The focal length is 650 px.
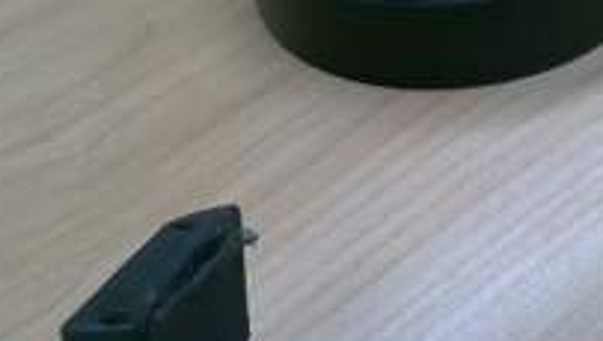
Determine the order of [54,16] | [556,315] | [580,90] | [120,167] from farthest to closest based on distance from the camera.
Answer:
[54,16] > [120,167] > [580,90] > [556,315]

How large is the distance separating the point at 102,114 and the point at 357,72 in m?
0.087

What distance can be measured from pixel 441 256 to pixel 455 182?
2.5 cm

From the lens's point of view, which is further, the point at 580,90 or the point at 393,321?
the point at 580,90

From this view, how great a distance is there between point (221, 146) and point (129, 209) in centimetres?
3.3

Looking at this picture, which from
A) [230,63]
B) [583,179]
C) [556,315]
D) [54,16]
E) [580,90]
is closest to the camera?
[556,315]

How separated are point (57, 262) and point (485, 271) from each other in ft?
0.382

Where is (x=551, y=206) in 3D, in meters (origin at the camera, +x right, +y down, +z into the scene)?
(0.065, 0.009, 0.161)

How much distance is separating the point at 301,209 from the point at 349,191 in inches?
0.56

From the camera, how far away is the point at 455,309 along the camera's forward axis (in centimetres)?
14.8

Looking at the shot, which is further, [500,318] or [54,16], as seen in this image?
[54,16]

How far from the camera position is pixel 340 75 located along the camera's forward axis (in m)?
0.213

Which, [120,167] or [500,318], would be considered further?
[120,167]

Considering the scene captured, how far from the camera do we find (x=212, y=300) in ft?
0.289

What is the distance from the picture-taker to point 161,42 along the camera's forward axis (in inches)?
9.84

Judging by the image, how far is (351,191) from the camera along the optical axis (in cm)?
18.1

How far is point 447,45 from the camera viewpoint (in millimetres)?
188

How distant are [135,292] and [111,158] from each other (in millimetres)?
141

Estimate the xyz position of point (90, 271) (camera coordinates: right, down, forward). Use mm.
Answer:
(-56, 28, 182)

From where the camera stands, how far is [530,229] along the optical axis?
0.519 feet

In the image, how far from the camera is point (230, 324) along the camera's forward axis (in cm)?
9.5

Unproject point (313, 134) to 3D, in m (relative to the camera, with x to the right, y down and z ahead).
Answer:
(0.004, -0.011, 0.200)

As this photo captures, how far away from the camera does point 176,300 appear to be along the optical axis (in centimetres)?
7.8
